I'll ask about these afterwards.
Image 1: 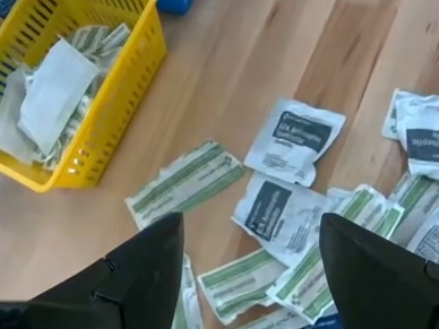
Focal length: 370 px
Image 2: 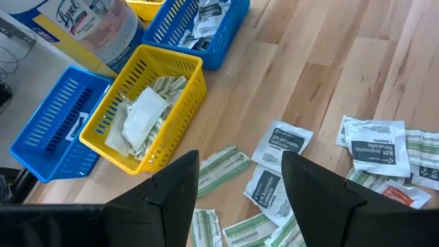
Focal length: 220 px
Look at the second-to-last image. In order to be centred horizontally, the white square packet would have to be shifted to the left.
